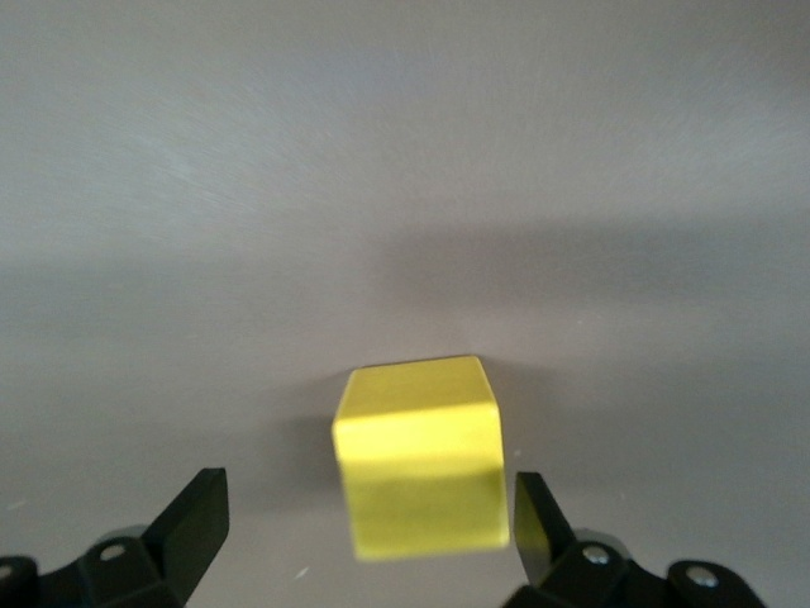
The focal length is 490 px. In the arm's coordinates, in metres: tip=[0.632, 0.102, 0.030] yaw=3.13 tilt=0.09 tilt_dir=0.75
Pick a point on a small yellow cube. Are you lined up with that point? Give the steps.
Small yellow cube: pixel (420, 471)
Spot straight below the gripper: (375, 484)
Error right in the picture: about 0.015 m
Error up in the picture: about 0.011 m
Picture right, in the arm's axes = (cos(yaw), sin(yaw)) = (cos(3.13), sin(3.13)) = (-1.000, 0.012)
Picture up, in the arm's axes = (-sin(yaw), cos(yaw)) = (-0.012, -1.000)
Move = error right * picture right + error up * picture up = 0.015 * (-1.000, 0.012) + 0.011 * (-0.012, -1.000) = (-0.015, -0.011) m
New position = tip + move = (0.632, 0.102) + (-0.015, -0.011) = (0.617, 0.091) m
Distance to move = sqrt((-0.015)^2 + (-0.011)^2) = 0.019 m
Lined up (within 0.02 m)? 0.019 < 0.02, so yes
